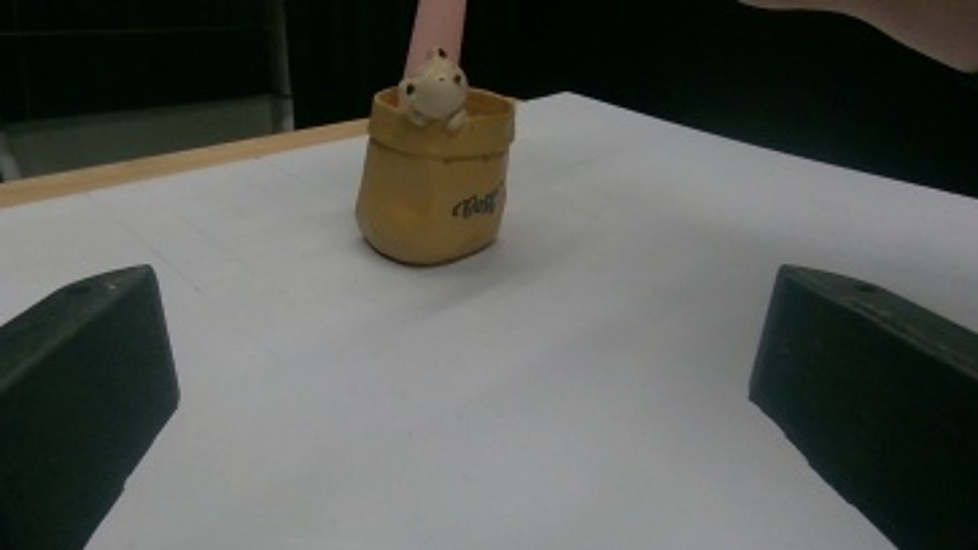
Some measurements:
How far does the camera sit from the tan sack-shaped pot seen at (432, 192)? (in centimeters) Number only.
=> 29.3
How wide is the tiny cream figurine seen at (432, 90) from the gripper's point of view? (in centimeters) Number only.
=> 3.2
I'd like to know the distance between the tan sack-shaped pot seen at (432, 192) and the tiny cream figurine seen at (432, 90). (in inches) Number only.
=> 2.0
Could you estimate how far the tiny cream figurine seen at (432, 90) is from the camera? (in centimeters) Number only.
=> 26.0
